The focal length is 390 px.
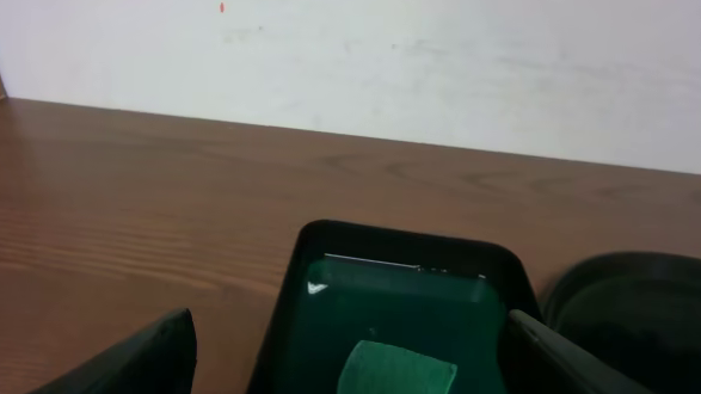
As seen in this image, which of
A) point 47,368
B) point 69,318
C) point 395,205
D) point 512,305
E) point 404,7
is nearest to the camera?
point 47,368

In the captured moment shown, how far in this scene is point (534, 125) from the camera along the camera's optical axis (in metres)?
0.597

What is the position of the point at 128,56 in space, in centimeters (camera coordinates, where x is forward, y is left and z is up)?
(57.2, 33.3, 21.0)

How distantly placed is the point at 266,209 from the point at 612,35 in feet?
1.699

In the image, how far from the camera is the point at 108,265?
1.075ft

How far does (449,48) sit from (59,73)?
0.594 metres

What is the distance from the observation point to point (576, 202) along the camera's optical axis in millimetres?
508

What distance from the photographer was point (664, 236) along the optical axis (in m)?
0.460

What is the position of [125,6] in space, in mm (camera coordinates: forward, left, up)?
(535, 316, 268)

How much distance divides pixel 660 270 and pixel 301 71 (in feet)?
1.627

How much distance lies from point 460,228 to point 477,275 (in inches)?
3.35

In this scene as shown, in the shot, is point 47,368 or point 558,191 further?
point 558,191

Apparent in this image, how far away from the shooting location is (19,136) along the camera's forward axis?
509 mm

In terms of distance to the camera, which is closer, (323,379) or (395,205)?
(323,379)

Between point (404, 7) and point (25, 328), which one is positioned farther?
point (404, 7)

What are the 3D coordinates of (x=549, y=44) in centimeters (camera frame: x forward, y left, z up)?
(53.5, -27.7, 21.2)

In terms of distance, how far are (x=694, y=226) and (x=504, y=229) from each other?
0.266m

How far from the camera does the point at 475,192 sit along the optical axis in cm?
50.1

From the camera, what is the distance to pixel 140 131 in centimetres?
55.6

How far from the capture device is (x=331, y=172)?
1.658 feet

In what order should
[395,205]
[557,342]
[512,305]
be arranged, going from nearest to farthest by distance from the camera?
[557,342], [512,305], [395,205]

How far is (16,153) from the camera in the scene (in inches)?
18.60

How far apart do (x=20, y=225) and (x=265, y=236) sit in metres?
0.229
